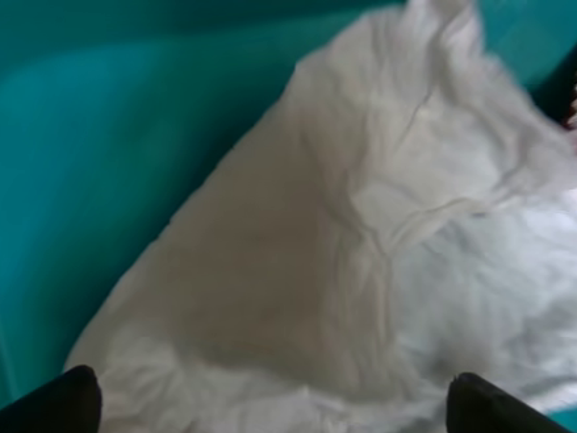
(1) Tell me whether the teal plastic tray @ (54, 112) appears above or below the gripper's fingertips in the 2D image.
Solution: Above
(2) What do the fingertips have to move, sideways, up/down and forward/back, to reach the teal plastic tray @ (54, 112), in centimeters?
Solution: Left: 5.2 centimetres / up: 5.5 centimetres / forward: 3.3 centimetres
